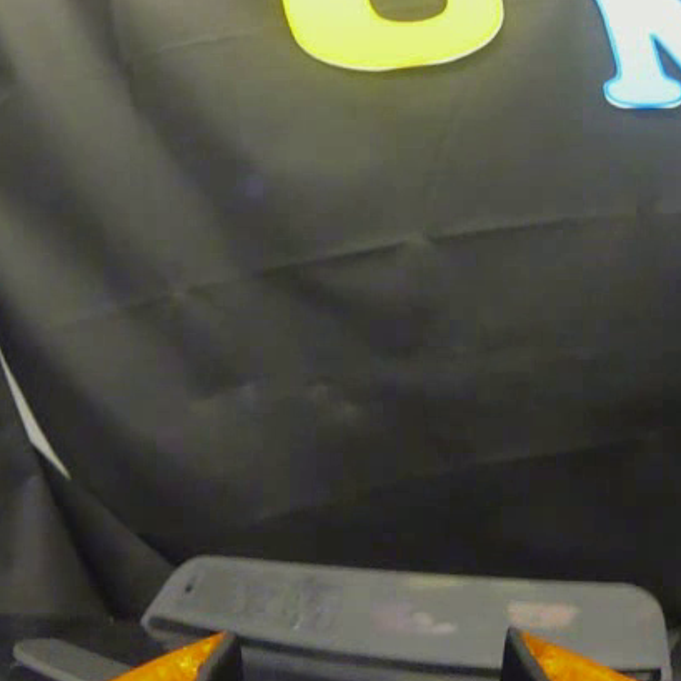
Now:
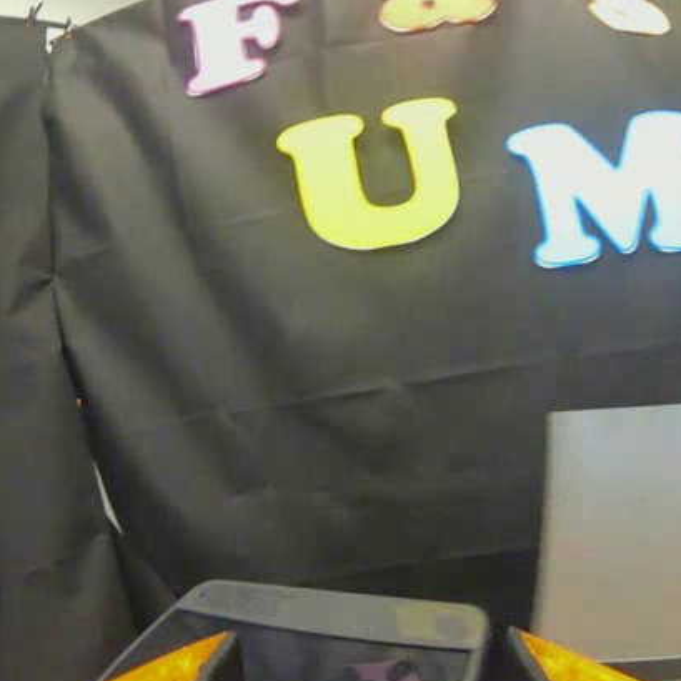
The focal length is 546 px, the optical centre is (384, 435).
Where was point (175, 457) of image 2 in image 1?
[117, 359]
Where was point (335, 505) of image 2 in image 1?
[338, 407]
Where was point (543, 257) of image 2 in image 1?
[614, 94]
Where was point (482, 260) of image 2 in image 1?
[535, 91]
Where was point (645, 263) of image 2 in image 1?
out of view
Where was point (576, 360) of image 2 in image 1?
[653, 223]
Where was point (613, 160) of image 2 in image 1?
out of view
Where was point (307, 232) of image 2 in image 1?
[293, 51]
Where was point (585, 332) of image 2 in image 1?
[664, 189]
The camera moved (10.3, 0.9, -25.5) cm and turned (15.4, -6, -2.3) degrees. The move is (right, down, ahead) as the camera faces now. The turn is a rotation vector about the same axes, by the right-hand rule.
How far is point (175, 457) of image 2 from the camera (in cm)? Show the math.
Match in image 1: (117, 359)
Lens distortion: too large to triangulate
Estimated depth: about 96.8 cm
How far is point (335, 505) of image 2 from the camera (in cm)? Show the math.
Match in image 1: (338, 407)
Lens distortion: too large to triangulate
Estimated depth: about 100.8 cm
